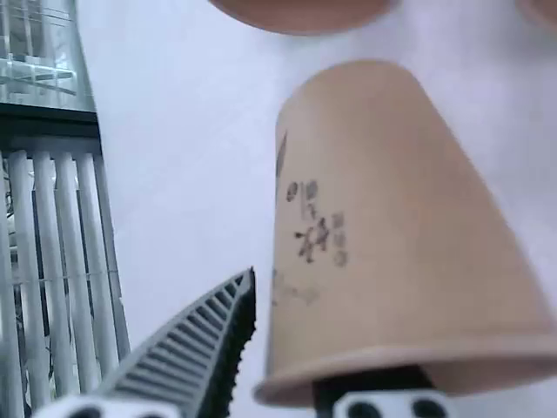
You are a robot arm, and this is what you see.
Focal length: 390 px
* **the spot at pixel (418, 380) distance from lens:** 8.4 centimeters.
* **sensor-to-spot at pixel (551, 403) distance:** 14.6 centimeters.
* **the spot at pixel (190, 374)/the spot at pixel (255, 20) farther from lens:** The spot at pixel (255, 20).
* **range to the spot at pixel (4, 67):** 45.8 centimeters.
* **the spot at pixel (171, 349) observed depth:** 9.4 centimeters.
